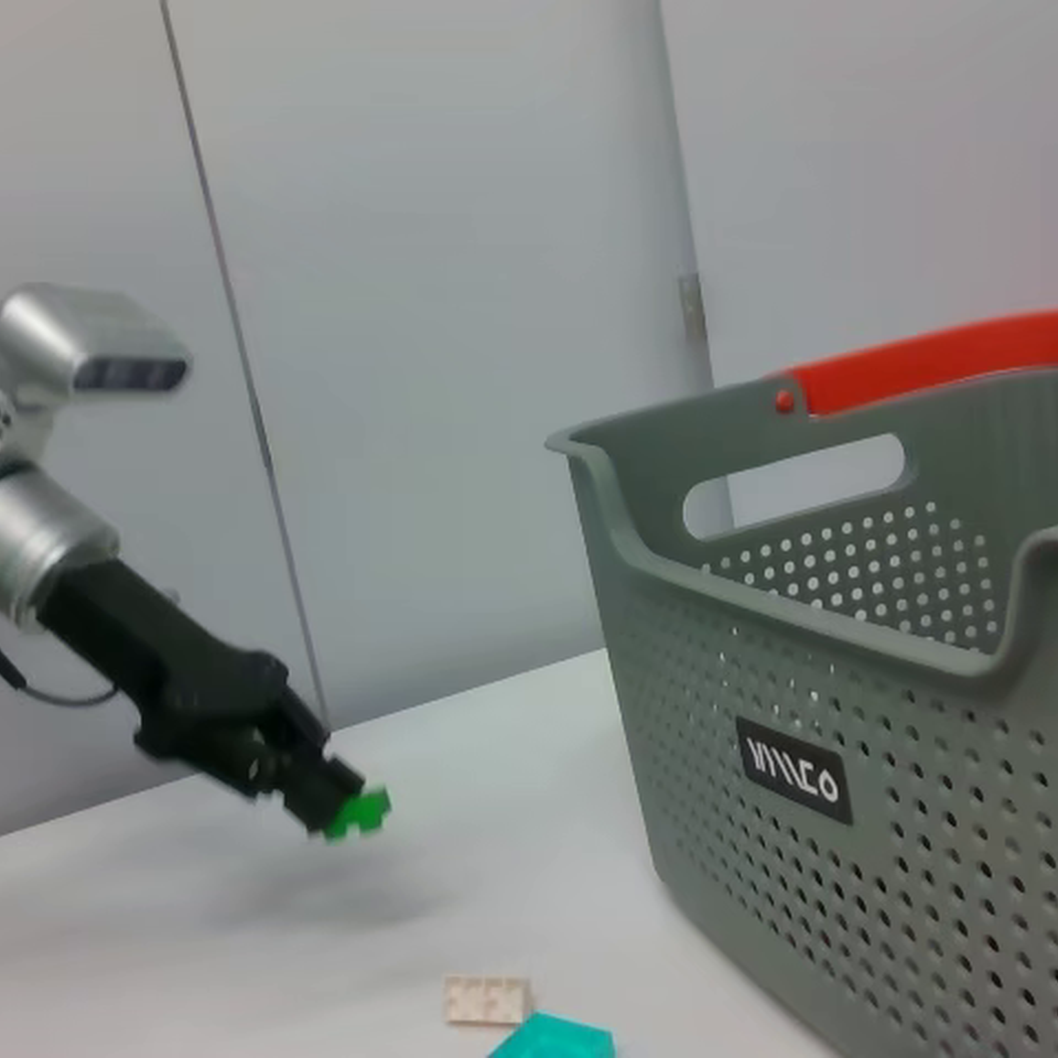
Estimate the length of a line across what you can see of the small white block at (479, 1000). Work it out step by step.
True size ~ 3.4 cm
Edges: (444, 1000), (530, 1000)
Size in the image = 530 - 444 = 86 px
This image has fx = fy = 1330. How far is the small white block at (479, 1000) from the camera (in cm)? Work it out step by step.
Depth = focal length * true size / size in the image = 1330 * 3.4 / 86 = 52.6 cm
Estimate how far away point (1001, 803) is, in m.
0.33
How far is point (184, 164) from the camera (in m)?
0.81
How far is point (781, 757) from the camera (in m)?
0.42
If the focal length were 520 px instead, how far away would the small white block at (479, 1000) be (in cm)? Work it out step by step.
Depth = focal length * true size / size in the image = 520 * 3.4 / 86 = 20.6 cm
